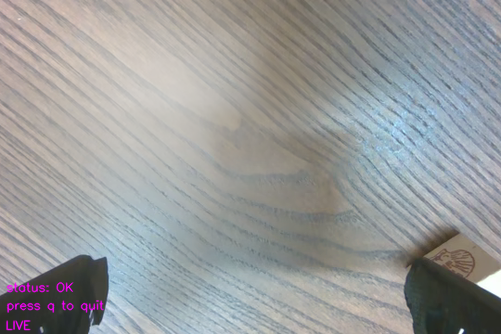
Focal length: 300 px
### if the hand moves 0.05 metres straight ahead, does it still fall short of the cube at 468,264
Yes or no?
no

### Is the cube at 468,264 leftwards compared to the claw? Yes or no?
no

